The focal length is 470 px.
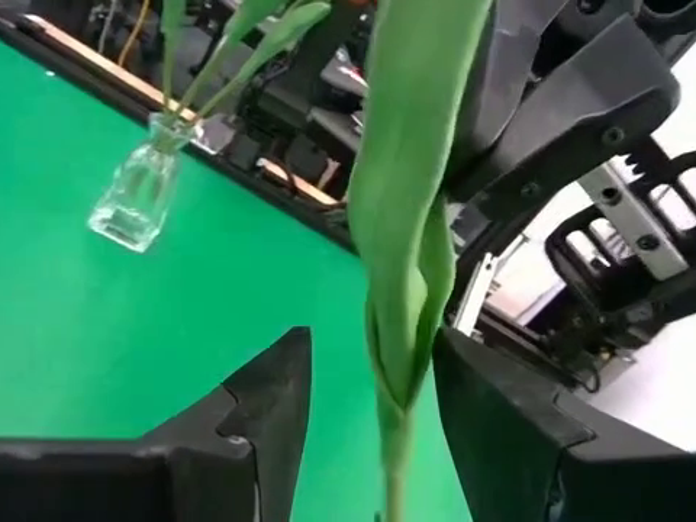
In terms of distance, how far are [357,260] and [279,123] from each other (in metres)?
0.22

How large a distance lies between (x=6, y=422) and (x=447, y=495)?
0.33 m

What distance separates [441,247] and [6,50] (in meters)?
0.68

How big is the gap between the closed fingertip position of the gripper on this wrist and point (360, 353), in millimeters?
390

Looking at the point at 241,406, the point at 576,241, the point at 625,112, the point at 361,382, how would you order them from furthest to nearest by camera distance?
the point at 361,382 → the point at 576,241 → the point at 625,112 → the point at 241,406

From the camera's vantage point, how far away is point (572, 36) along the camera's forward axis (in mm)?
124

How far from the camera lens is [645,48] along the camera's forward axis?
0.404 ft

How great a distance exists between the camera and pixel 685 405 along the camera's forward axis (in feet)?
9.01

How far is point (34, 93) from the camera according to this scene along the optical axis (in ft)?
1.68

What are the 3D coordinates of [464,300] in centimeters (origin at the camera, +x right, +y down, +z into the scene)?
(16.2, 5.6, 66.6)

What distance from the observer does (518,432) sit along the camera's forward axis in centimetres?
6.7

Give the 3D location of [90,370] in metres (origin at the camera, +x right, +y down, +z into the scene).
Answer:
(-0.163, 0.069, 0.286)

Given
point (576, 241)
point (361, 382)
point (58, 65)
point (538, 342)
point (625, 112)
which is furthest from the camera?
point (538, 342)

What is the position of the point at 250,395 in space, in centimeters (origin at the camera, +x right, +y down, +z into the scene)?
(-1.5, 2.0, 6.9)

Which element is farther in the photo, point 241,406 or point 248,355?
point 248,355

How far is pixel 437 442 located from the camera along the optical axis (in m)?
0.45

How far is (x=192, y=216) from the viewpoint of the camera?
1.660 feet

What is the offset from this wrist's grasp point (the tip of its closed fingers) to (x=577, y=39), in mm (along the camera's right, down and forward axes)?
(55, -77, 14)

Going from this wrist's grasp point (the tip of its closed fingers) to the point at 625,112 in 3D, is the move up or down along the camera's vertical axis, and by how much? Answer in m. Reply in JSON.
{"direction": "up", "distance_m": 0.057}

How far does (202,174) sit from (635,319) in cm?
53.5

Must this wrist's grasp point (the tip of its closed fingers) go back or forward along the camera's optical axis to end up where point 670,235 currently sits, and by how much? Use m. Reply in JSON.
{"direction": "forward", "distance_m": 0.050}

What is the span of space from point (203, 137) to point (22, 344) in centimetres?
43.7

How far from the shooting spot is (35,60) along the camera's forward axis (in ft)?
1.89

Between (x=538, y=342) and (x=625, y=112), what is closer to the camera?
(x=625, y=112)

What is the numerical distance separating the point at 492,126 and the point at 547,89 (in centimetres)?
2.5

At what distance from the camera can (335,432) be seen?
375 millimetres
